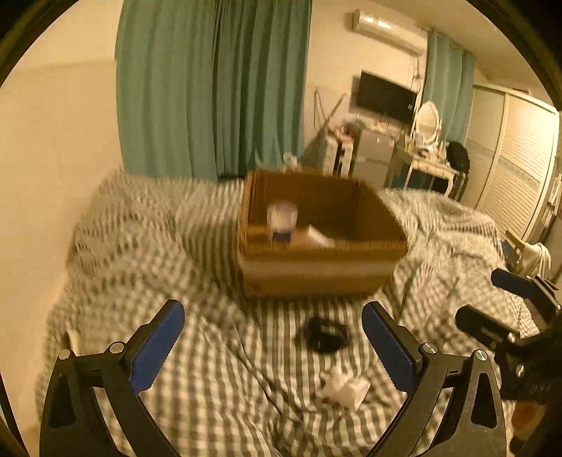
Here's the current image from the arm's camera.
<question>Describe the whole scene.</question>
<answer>A gripper with two dark, blue-padded fingers reaches over a bed with wavy striped bedding. An open brown box with a few items inside sits on the bed, with a small black round object and a small white object in front of it. Behind the bed are teal curtains, a wall-mounted TV, an air conditioner and a white dressing table with a mirror.</answer>
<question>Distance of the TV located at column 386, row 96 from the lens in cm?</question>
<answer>171.2 centimetres.</answer>
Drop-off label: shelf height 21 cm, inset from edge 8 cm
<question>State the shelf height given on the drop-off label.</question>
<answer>21 cm</answer>
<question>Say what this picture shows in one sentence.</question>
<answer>A gripper is held over a bed with patterned bedding, where an open brown box and two small objects rest in a bedroom.</answer>
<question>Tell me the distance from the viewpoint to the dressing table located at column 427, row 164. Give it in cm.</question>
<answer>175.4 centimetres.</answer>
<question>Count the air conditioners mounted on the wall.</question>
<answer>One air conditioner</answer>
